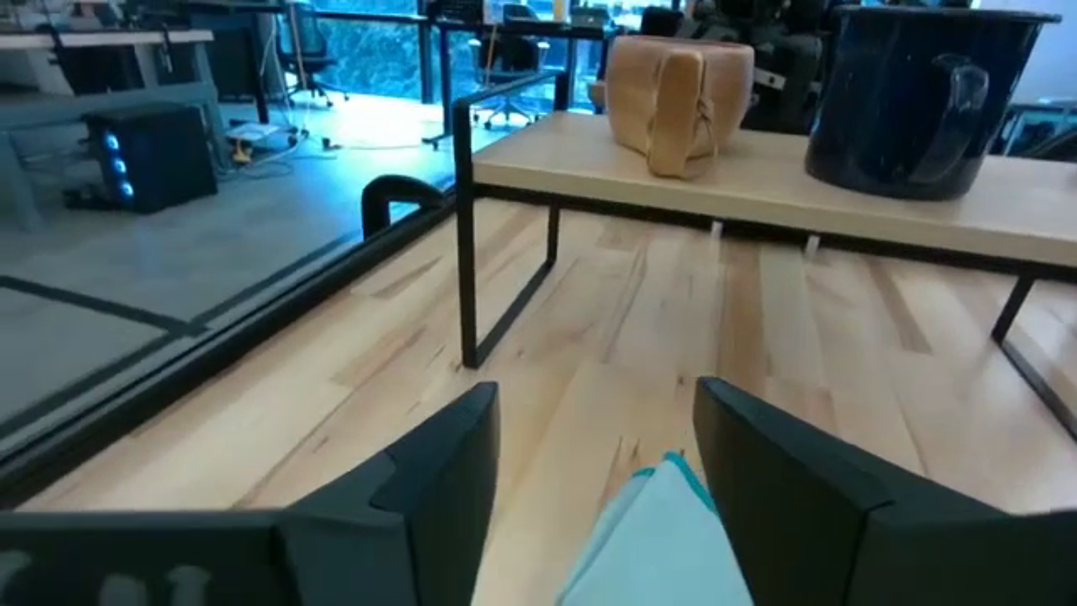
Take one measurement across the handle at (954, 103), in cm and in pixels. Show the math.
True size: about 5.5 cm
Endpoints: (940, 177), (963, 58)
Size in the image = sqrt((963 - 940)^2 + (177 - 58)^2) = 121 px
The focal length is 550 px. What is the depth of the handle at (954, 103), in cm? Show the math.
Depth = focal length * true size / size in the image = 550 * 5.5 / 121 = 25.0 cm
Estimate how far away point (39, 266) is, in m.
2.185
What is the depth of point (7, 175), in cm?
238.3
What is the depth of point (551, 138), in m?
0.377
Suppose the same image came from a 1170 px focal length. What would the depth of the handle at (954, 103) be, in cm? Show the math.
Depth = focal length * true size / size in the image = 1170 * 5.5 / 121 = 53.2 cm
